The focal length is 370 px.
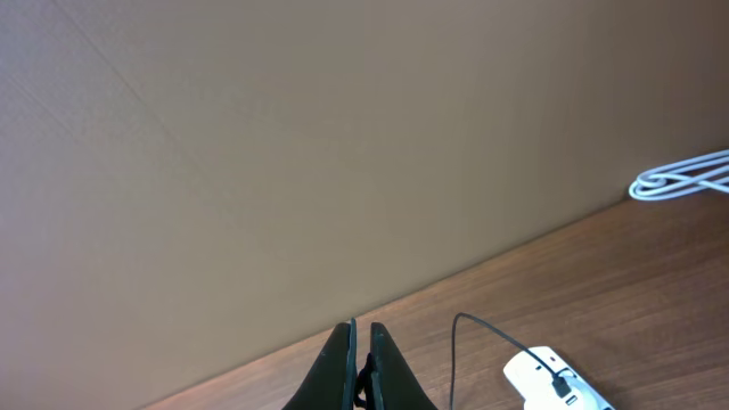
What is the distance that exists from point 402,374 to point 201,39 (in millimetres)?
405

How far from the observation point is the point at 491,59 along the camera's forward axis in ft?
1.407

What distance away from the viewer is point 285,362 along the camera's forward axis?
0.668m

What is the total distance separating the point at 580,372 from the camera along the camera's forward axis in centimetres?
44.4

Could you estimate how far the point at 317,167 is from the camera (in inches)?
18.94

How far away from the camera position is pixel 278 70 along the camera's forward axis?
0.402 metres

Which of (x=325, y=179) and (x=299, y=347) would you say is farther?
(x=299, y=347)

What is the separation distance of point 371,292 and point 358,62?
0.387m

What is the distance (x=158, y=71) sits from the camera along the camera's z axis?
15.19 inches

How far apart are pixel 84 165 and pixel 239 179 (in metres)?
0.178

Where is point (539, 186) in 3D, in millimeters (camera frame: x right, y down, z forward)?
(268, -27, 551)

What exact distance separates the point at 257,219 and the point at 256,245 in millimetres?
50

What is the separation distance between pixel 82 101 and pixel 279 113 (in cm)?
20.8

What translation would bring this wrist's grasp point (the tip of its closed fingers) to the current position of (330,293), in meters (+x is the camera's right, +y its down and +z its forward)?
(-0.051, 0.117, 0.534)

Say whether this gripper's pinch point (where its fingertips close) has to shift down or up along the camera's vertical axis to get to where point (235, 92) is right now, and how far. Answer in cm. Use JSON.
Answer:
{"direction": "up", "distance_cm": 15.9}

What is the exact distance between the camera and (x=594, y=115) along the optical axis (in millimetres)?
492

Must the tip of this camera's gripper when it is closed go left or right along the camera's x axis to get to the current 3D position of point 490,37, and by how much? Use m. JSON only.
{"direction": "right", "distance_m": 0.146}

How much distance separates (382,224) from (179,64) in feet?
1.086

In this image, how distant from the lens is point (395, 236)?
0.571 metres

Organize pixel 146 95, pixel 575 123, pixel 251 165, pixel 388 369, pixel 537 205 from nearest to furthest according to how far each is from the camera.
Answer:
pixel 388 369 < pixel 146 95 < pixel 251 165 < pixel 575 123 < pixel 537 205

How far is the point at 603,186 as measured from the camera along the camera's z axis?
0.569 meters

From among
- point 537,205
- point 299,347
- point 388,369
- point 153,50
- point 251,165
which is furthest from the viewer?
point 299,347

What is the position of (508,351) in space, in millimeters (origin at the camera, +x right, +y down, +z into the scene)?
(201, 201, 500)

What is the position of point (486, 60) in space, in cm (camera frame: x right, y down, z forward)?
(14.7, -16.7, 42.9)

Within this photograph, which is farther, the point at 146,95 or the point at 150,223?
the point at 150,223

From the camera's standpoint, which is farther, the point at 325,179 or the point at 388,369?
the point at 325,179

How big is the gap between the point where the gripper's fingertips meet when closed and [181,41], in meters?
0.388
